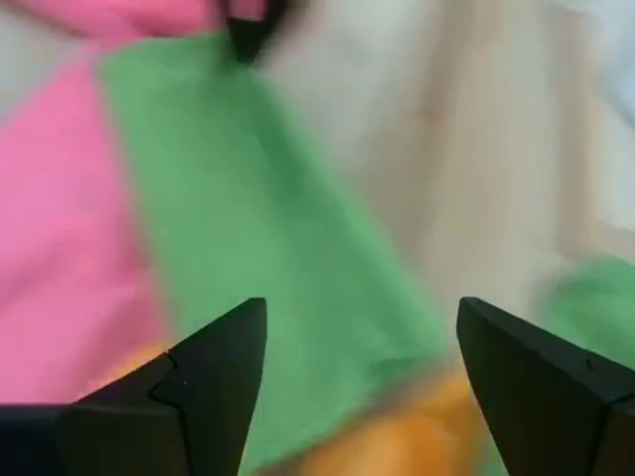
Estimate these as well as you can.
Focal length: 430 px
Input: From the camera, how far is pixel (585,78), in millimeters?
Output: 270
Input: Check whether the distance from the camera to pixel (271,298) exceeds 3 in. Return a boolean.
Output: True
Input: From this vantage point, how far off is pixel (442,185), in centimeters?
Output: 23.1
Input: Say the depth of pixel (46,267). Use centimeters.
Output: 19.4
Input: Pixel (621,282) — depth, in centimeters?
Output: 18.5
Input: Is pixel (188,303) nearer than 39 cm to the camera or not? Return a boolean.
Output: True
